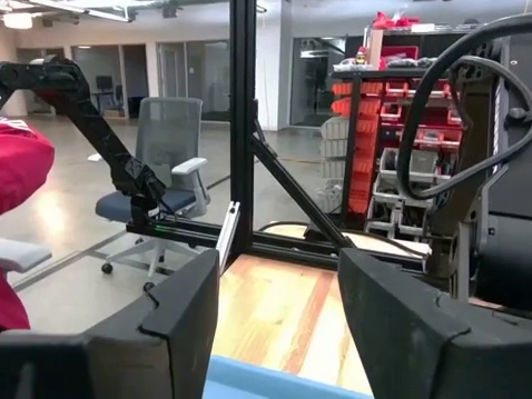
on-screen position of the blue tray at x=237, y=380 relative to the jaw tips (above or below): below
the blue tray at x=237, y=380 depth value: 41.0 cm
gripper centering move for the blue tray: 1.7 cm to the left; 28.1 cm down
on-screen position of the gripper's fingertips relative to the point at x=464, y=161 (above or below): below
